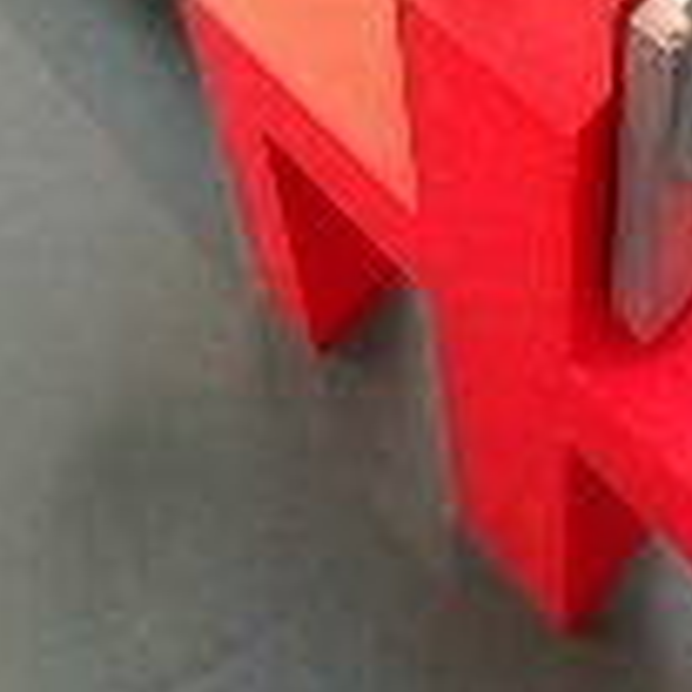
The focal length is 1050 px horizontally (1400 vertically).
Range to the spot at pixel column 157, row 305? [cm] 25 cm
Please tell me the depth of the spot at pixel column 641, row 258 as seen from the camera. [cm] 13 cm
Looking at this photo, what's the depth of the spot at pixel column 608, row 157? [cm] 13 cm
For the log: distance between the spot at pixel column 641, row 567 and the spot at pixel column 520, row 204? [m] 0.08 m
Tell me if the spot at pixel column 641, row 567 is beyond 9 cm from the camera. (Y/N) Y
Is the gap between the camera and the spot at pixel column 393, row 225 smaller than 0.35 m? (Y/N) Y
